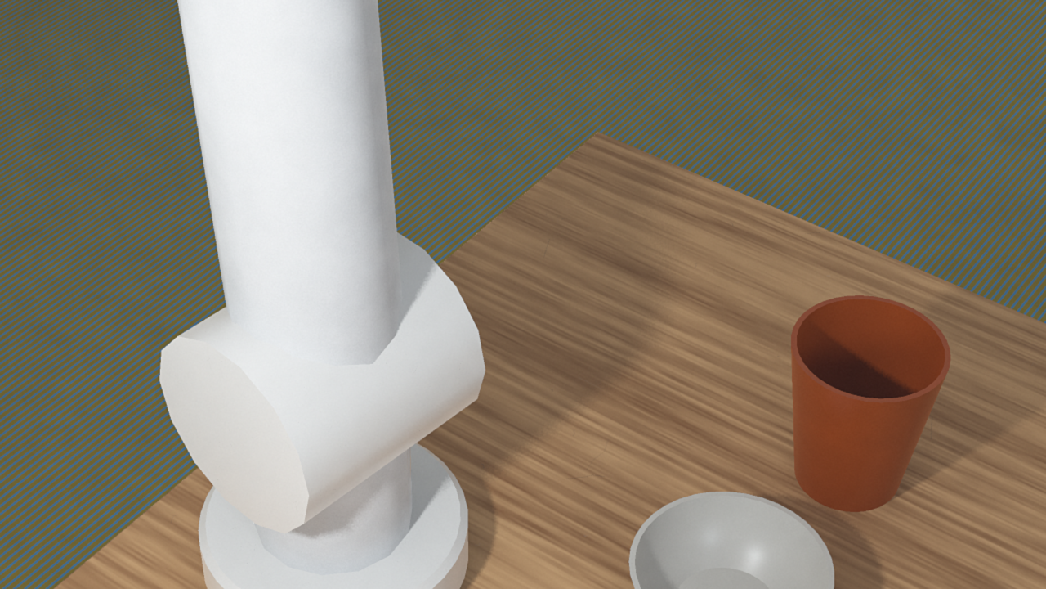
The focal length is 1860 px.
Prompt: distance camera the cup at [854, 430]
(Unit: millimeters) No need to be exact. Write numbers in words.
Response: Nine hundred eighty millimetres.

Prompt: Of point [993, 346] and point [238, 177], which is a longer way from the camera?
Response: Point [993, 346].

Prompt: Is it the case that point [225, 565] lies farther from the camera than point [255, 105]? Reply YES or NO.
Response: YES.

Prompt: Find the depth of point [315, 220]. (Unit: millimeters) No need to be exact. Write numbers in words.
Response: Eight hundred five millimetres.

Prompt: What depth would a depth sensor at the camera report for point [248, 210] in millimeters? No need to be exact. Write numbers in words.
Response: Eight hundred five millimetres.

